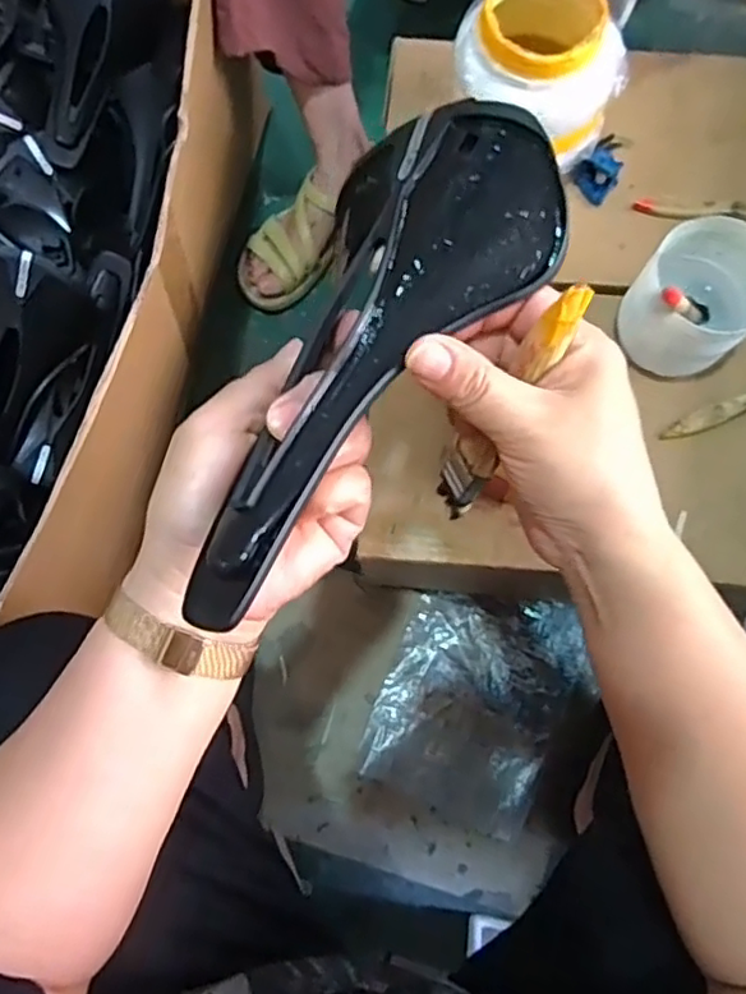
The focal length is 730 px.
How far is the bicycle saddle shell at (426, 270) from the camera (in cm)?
30.0
